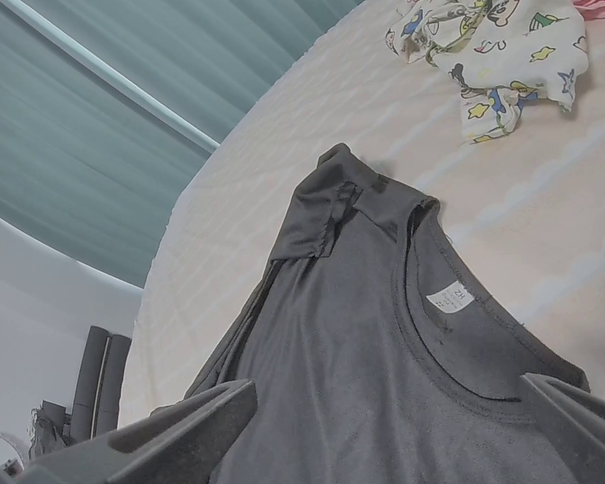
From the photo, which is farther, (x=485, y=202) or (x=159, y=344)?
(x=159, y=344)

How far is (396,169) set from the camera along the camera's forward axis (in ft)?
0.961

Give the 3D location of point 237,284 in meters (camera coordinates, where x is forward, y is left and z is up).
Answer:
(0.472, 0.106, -0.067)

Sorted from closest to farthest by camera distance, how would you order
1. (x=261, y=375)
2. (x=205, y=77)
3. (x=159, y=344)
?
(x=261, y=375) < (x=159, y=344) < (x=205, y=77)

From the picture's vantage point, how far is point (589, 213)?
0.412 ft

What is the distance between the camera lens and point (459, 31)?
260mm

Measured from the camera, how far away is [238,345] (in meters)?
0.374

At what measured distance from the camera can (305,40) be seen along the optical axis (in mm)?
1270

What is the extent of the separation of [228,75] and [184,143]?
0.471m

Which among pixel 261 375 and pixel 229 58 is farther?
pixel 229 58

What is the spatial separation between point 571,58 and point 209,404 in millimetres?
293

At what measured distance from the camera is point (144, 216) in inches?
78.21

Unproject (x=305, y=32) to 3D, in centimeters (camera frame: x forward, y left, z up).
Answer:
(124.1, 3.5, 102.0)

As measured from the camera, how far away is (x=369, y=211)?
0.905ft

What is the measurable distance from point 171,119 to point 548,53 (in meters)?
1.717

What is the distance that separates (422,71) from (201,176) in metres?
1.106

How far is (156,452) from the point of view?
0.180 feet

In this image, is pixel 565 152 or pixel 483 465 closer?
pixel 483 465

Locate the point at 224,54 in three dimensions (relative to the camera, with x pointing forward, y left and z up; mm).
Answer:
(1306, 430, 914)

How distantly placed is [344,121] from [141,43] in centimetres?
141.8

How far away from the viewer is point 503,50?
187 mm

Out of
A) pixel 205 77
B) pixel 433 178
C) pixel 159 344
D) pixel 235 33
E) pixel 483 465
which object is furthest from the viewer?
pixel 205 77

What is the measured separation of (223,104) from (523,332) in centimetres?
167.4
